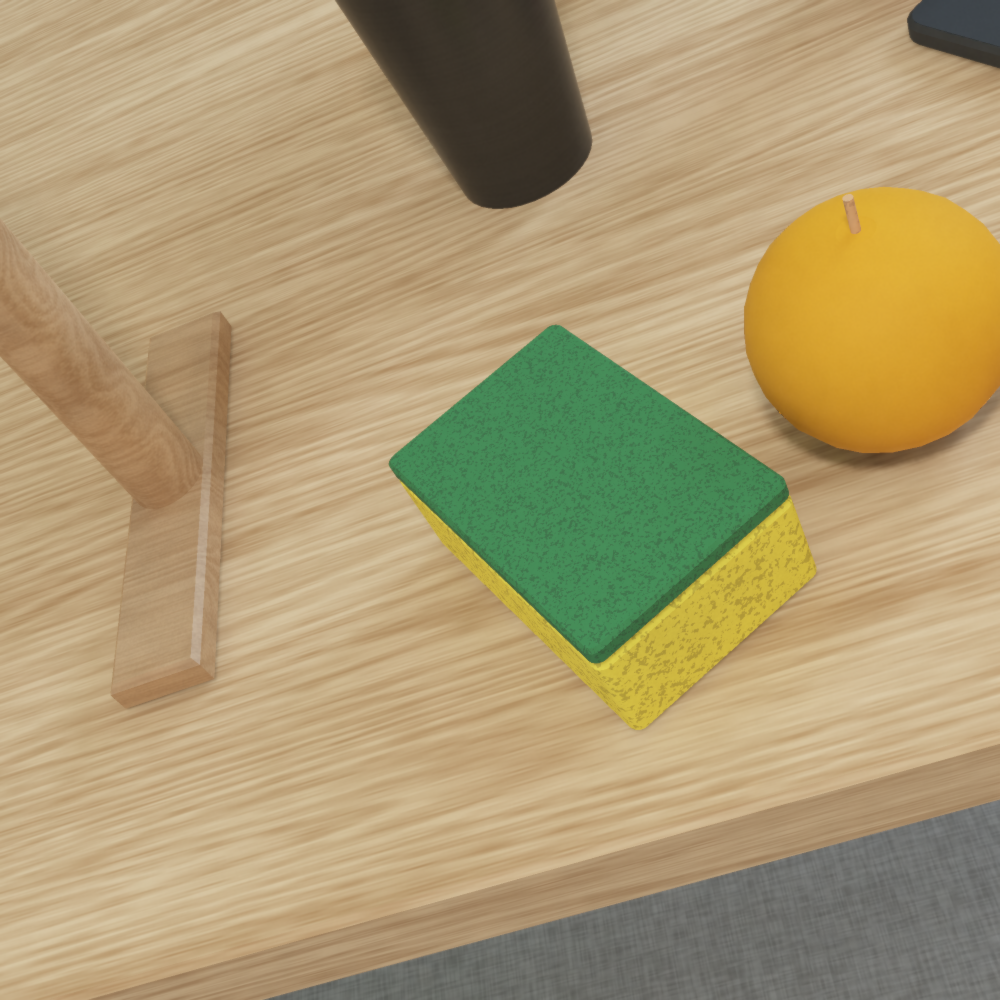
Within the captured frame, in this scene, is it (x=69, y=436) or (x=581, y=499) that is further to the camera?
(x=69, y=436)

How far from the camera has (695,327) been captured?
0.410 meters

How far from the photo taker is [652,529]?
1.042 ft

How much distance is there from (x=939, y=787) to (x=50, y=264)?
440 mm

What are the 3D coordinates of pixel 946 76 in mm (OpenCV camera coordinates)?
(145, -138, 438)

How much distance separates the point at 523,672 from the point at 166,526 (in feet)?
0.457

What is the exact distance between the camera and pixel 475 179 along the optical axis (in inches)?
18.75

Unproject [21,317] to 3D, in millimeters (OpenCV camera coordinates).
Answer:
(-134, -51, 376)

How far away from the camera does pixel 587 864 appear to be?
1.047 ft

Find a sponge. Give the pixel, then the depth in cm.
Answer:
[608,520], 32.5 cm

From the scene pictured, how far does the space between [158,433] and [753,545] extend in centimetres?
19.9

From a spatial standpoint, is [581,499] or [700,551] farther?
[581,499]

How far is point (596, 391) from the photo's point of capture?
1.159 ft

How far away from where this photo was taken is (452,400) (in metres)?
0.432

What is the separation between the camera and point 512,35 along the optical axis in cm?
43.1

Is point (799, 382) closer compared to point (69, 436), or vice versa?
point (799, 382)

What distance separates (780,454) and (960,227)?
7.9 centimetres

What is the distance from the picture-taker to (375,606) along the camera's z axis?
15.35 inches
